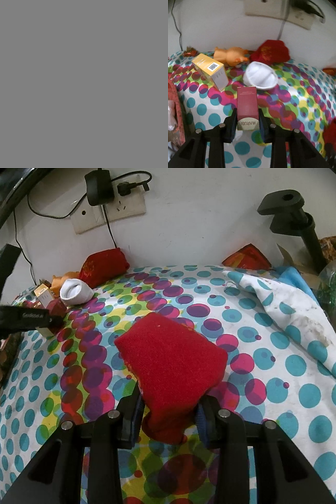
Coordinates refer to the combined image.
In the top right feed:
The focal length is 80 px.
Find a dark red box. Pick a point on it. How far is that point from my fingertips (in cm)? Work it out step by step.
Where the fingertips would meet: at (247, 109), depth ≈ 13.1 cm
Dark red box: at (247, 103), depth ≈ 10.4 cm
Ahead = object depth - fingertip depth = 10.4 - 13.1 = -2.7 cm
Right of the fingertips ≈ 0.0 cm
Down from the fingertips ≈ -1.6 cm
Distance = sqrt(ahead^2 + right^2 + down^2) = sqrt((-2.7)^2 + 0.0^2 + (-1.6)^2) = 3.1 cm
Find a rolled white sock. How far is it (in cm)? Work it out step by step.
Pixel: (260, 76)
Opposite edges: (244, 71), (278, 82)
Apparent size = sqrt((278 - 244)^2 + (82 - 71)^2) = 36 px
Real size ≈ 5.9 cm
Distance from the camera = focal length * real size / apparent size = 80 * 5.9 / 36 = 13.1 cm
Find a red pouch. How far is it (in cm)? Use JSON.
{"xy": [270, 53], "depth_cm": 15.0}
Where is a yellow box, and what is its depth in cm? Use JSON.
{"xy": [210, 69], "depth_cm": 11.5}
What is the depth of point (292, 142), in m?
0.06
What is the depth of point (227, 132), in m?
0.07
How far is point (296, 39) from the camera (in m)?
0.15
